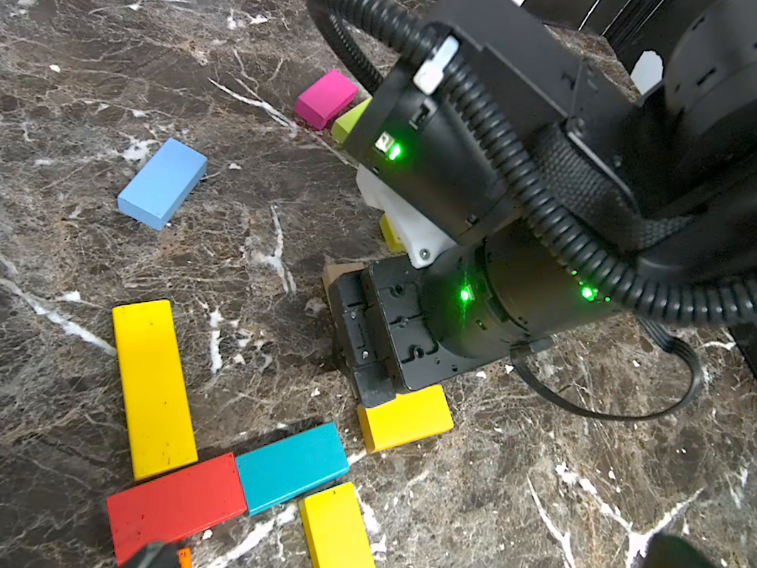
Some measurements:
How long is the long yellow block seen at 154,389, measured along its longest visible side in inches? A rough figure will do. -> 4
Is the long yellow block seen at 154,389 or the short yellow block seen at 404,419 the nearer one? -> long yellow block
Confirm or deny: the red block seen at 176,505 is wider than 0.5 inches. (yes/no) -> Yes.
